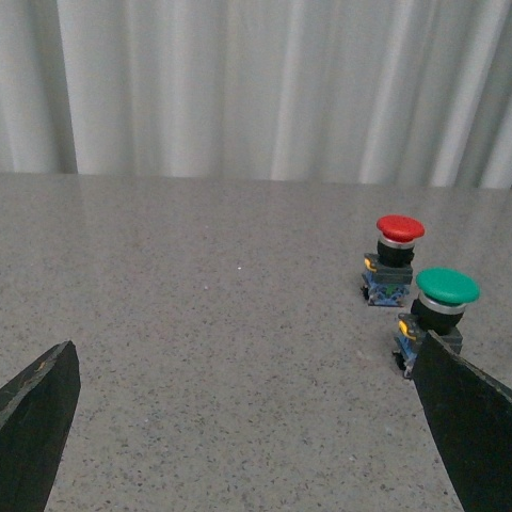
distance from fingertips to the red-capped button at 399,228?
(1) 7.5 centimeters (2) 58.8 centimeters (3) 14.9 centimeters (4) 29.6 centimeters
(4)
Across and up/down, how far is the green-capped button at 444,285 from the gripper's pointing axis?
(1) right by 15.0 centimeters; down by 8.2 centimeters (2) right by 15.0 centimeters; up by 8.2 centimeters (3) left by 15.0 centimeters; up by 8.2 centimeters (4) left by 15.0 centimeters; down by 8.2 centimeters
(1)
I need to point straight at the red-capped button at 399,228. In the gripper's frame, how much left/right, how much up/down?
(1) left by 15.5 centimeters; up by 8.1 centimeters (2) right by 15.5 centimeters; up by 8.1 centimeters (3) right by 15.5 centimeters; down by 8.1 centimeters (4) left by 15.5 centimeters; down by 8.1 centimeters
(3)
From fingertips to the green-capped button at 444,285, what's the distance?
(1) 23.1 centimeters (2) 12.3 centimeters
(1)
